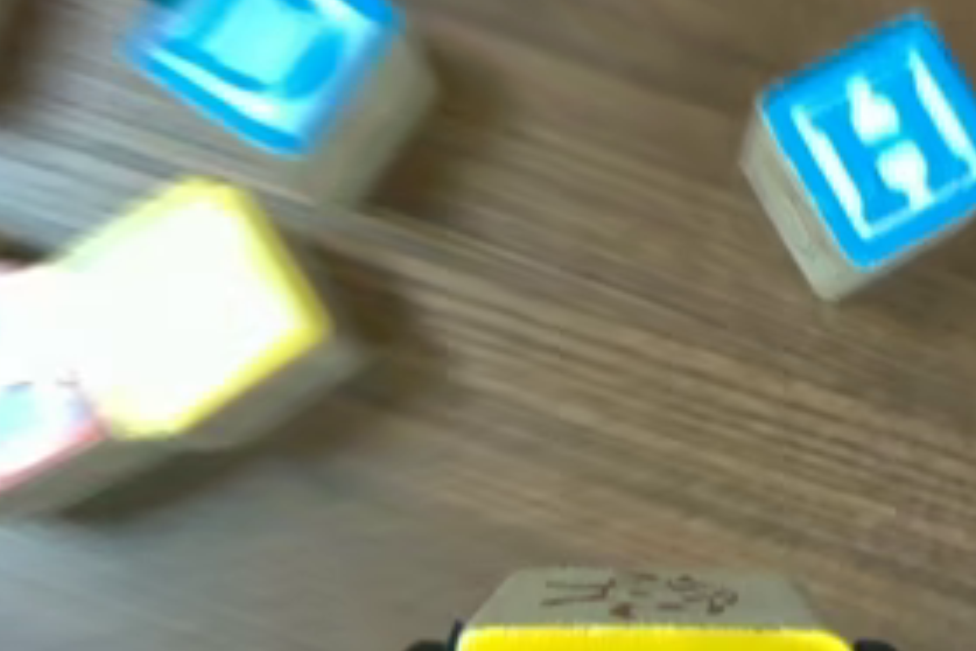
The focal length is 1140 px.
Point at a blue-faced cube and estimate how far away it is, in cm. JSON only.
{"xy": [876, 162], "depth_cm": 17.2}
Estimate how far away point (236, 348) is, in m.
0.165
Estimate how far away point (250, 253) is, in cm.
16.7
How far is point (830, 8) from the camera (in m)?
0.209
